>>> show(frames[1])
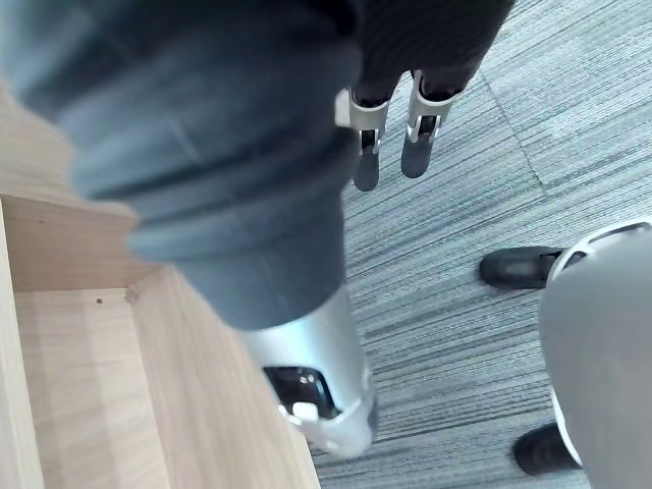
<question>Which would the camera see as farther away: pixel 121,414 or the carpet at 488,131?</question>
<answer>pixel 121,414</answer>
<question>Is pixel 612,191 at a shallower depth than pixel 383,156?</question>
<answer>yes</answer>
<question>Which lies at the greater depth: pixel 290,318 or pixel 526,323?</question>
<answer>pixel 526,323</answer>
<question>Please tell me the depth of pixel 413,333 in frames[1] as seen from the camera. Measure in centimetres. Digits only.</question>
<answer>57.3</answer>
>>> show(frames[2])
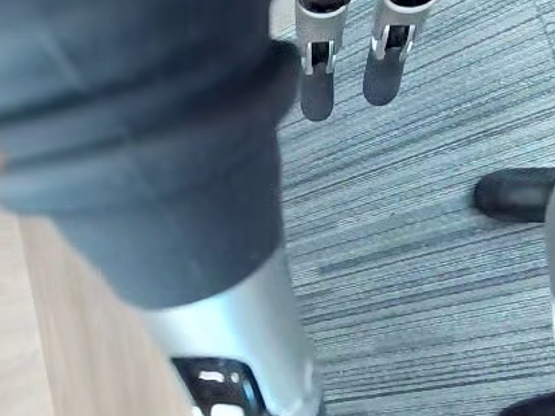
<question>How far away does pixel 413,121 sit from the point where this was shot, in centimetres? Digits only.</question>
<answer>57.4</answer>
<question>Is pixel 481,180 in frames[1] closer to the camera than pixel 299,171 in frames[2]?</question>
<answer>yes</answer>
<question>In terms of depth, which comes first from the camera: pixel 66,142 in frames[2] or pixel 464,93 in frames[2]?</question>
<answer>pixel 66,142 in frames[2]</answer>
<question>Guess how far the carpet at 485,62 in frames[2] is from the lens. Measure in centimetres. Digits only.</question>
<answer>54.0</answer>
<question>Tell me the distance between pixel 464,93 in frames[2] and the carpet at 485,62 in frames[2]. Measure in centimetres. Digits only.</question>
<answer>4.5</answer>
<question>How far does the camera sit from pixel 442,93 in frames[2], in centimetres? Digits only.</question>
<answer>55.9</answer>
